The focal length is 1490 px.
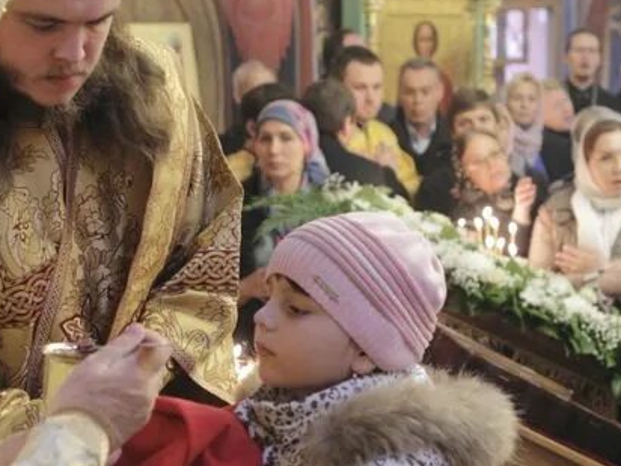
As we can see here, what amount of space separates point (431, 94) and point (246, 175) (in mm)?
2770

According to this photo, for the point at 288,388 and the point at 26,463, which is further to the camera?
the point at 288,388

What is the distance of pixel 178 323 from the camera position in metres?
2.44

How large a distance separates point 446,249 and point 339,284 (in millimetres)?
1815

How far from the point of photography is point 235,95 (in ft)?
31.2

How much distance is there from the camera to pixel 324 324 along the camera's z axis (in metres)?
2.04

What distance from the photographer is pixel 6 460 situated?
1.71 metres

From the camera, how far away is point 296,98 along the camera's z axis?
5944 millimetres

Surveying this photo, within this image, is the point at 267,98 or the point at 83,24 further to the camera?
the point at 267,98

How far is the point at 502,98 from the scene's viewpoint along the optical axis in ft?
35.9

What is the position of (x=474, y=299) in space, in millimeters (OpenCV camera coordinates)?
(406, 165, 3695)

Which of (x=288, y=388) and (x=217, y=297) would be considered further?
(x=217, y=297)

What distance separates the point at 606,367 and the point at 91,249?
66.8 inches

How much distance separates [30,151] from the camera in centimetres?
239

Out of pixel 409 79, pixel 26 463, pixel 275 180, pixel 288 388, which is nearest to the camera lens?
pixel 26 463

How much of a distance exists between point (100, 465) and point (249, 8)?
9.66 meters

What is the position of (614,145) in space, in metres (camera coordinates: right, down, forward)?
(1.06, -0.31, 5.25)

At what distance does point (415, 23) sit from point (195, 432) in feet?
31.3

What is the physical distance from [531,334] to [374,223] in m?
1.72

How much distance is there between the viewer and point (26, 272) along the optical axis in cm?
234

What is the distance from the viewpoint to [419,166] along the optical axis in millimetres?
7797

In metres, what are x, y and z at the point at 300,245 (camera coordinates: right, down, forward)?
(-0.01, 0.02, 2.05)

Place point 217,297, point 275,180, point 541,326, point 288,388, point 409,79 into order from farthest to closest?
point 409,79 → point 275,180 → point 541,326 → point 217,297 → point 288,388
